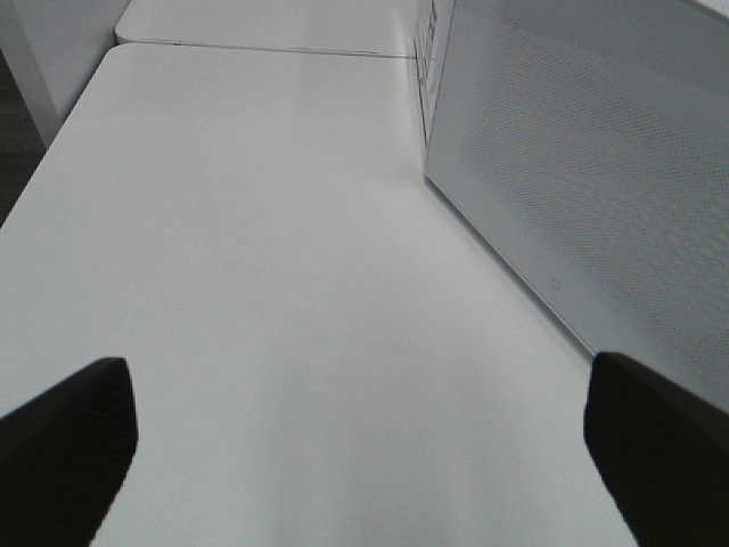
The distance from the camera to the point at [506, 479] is 33.6 centimetres.
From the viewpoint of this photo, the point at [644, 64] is 29.0 centimetres away.
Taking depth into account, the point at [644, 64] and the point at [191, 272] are 33.1 centimetres apart.
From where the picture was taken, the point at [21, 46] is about 50.8 centimetres away.
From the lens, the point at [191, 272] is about 43.5 centimetres away.
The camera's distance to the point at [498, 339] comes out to 40.4 centimetres.
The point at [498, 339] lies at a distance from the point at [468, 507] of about 12.1 centimetres.
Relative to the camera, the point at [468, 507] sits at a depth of 32.4 centimetres.
